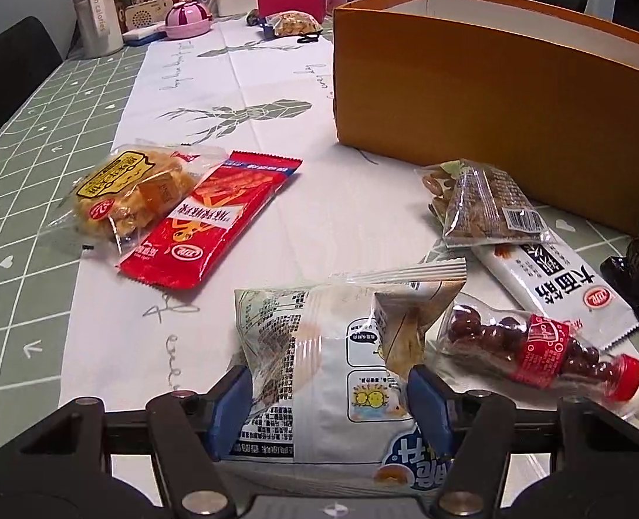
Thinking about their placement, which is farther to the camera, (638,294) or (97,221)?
(97,221)

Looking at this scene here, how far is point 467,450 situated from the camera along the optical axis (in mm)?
73

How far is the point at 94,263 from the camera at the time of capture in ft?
0.864

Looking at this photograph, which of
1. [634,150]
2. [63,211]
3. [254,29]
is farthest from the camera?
[254,29]

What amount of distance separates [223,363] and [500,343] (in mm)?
128

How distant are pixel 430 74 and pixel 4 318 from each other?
32.8cm

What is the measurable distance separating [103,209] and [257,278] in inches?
4.46

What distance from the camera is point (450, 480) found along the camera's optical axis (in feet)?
0.209

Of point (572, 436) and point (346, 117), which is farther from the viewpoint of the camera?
point (346, 117)

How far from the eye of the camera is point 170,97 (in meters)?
0.481

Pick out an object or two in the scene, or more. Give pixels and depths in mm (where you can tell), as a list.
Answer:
- white runner [227,74]: 523 mm
- long white wafer pack [561,284]: 214 mm
- white snack bag [326,355]

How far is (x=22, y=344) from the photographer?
215 millimetres

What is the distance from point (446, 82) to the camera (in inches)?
10.71

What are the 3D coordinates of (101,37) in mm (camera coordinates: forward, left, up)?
(678, 414, 420)

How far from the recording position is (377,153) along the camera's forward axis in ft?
1.120

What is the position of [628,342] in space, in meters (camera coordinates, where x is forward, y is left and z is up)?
(0.192, -0.168, -0.044)

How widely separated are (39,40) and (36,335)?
82.3 cm

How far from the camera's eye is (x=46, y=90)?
609 mm
